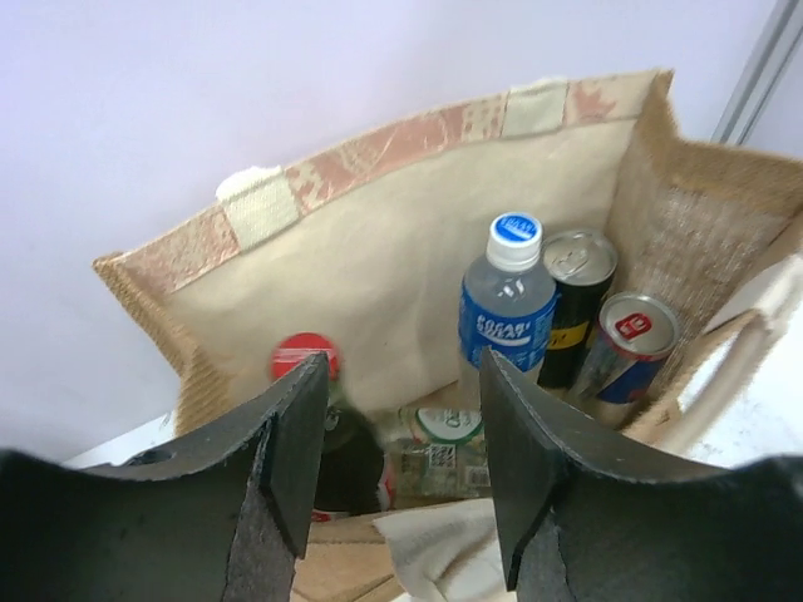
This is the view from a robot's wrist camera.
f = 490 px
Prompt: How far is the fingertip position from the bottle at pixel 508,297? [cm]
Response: about 16.9cm

